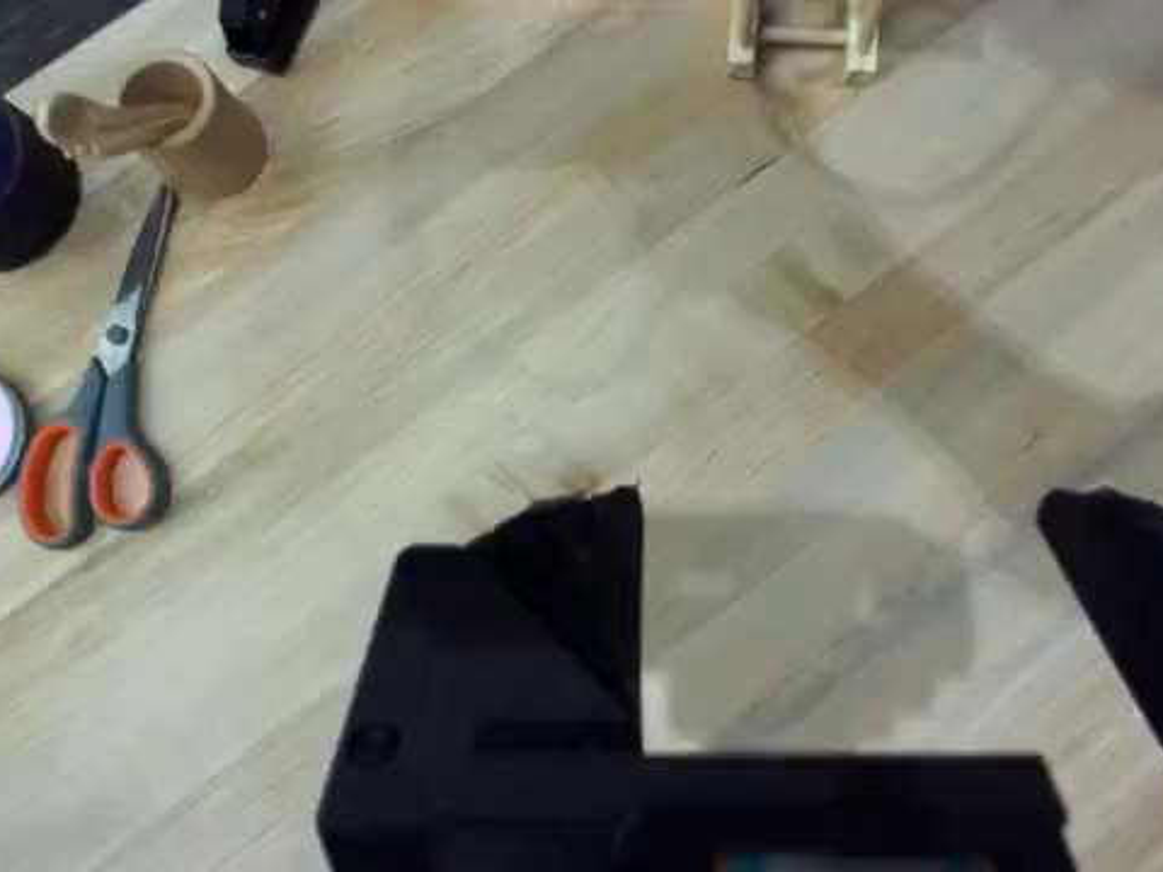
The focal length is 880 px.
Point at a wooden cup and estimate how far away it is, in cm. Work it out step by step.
Location: (209, 156)
Opposite edges: (156, 165), (228, 93)
Apparent size = sqrt((228 - 156)^2 + (165 - 93)^2) = 102 px
Physical size: about 5.4 cm
Distance from the camera = focal length * physical size / apparent size = 880 * 5.4 / 102 = 46.6 cm
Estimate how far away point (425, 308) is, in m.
0.497
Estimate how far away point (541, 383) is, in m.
0.486
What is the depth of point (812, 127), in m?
0.503
